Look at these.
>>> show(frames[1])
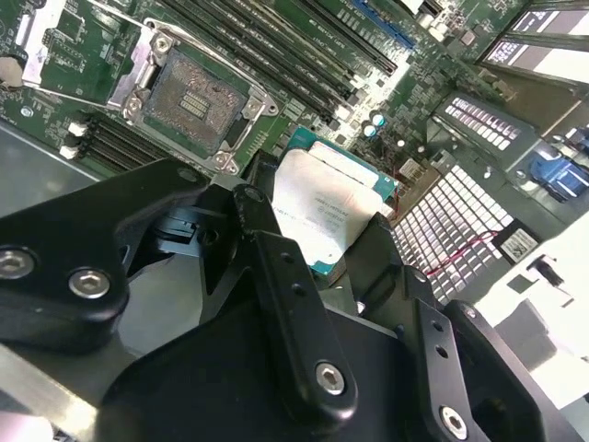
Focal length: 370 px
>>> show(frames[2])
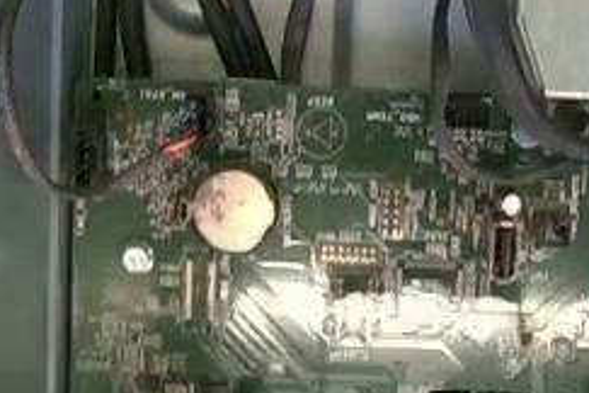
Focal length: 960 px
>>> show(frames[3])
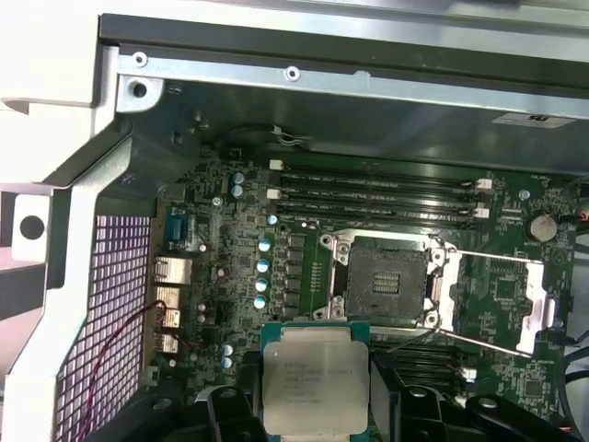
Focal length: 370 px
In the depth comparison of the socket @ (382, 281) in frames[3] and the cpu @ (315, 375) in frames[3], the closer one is the cpu.
